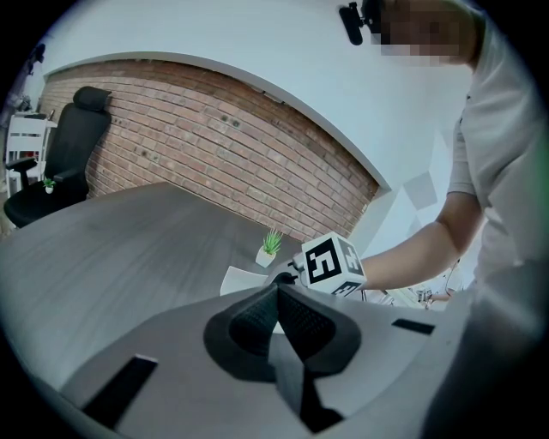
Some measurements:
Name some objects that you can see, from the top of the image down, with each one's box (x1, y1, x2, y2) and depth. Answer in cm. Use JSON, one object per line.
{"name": "small potted green plant", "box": [256, 229, 282, 268], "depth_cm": 38.3}
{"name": "white cube with marker", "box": [302, 232, 366, 297], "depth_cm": 14.3}

